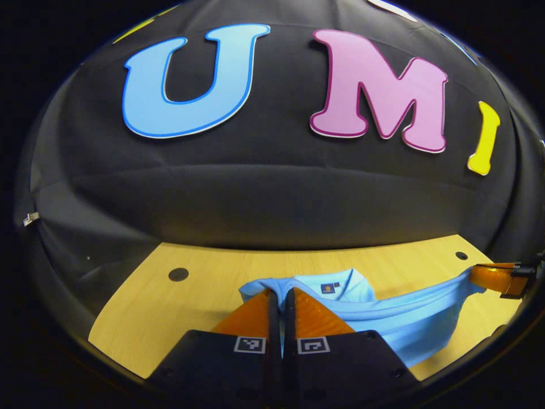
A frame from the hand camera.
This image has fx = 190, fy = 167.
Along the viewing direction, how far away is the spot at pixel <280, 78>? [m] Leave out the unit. 0.237
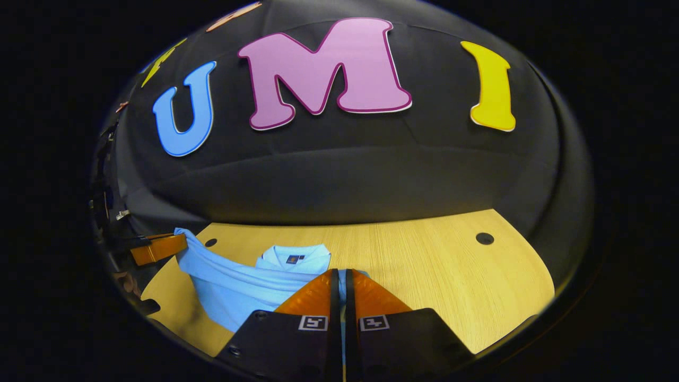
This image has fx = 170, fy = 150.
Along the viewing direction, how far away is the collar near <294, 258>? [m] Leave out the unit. 0.344
